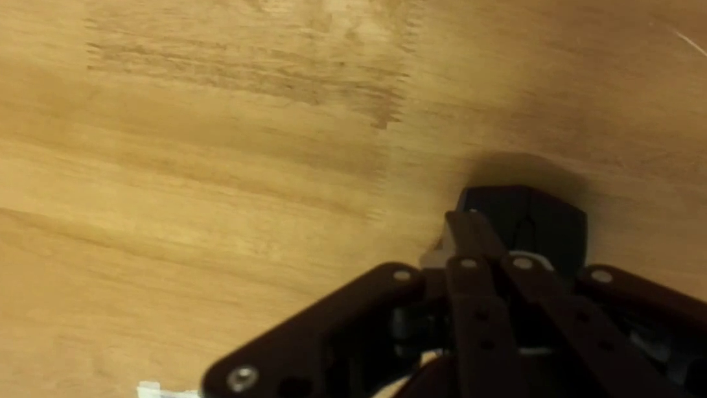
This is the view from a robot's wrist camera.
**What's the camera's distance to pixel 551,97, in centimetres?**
approximately 18.7 centimetres

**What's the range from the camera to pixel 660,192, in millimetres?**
approximately 197 millimetres

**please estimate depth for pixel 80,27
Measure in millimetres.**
approximately 204 millimetres

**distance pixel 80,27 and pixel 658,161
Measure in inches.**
approximately 9.8 inches

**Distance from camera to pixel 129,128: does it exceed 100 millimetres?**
yep

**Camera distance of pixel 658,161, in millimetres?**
approximately 192 millimetres

